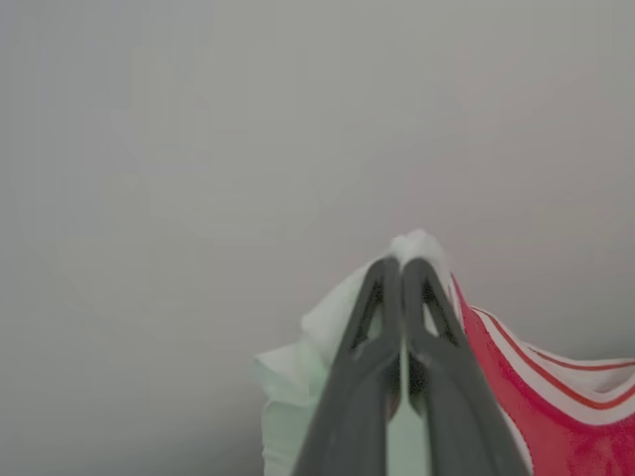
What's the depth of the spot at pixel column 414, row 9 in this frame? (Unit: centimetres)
22.2 centimetres or so.
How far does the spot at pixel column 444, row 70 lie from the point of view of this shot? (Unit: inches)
Looks like 9.4 inches.
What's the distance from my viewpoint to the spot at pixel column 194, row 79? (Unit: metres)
Depth: 0.241 metres.
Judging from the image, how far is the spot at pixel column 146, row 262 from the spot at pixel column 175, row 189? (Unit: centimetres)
The distance is about 6.4 centimetres.
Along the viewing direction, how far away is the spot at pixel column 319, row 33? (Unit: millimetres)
About 226 millimetres from the camera.
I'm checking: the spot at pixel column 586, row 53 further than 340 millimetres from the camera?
no
